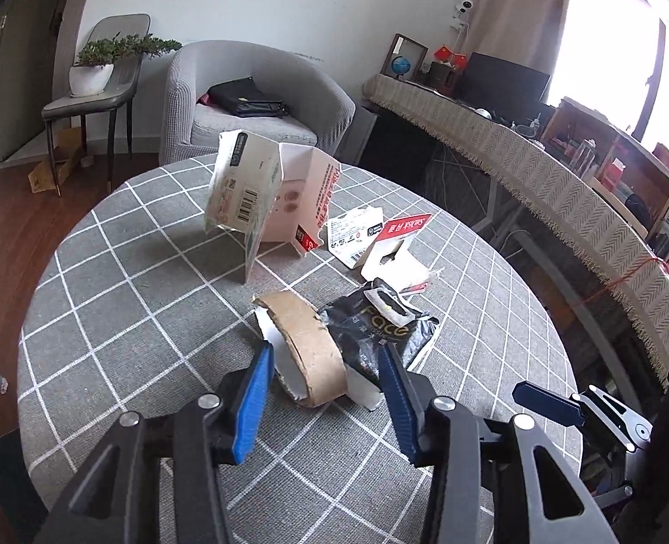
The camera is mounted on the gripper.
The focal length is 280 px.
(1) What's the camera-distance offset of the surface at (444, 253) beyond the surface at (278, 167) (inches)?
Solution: 5.9 inches
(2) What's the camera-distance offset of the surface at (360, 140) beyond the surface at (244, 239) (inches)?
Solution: 50.0 inches
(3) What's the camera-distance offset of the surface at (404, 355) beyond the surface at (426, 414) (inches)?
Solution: 2.4 inches
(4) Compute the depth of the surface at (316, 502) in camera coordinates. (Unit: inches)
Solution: 3.6 inches
